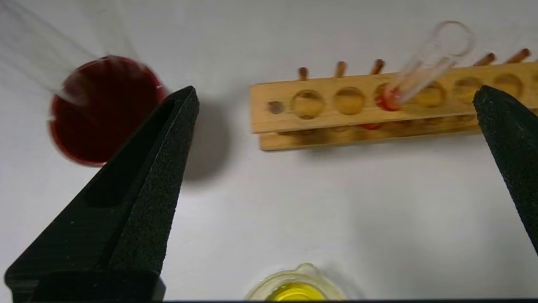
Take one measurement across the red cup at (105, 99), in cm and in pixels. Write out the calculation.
True size ≈ 8.0 cm
Opposite edges: (60, 150), (138, 63)
Size in the image = √((138 − 60)² + (150 − 63)²) = 117 px
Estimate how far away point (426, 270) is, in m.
0.308
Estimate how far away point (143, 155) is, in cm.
8.7
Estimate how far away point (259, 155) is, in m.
0.339
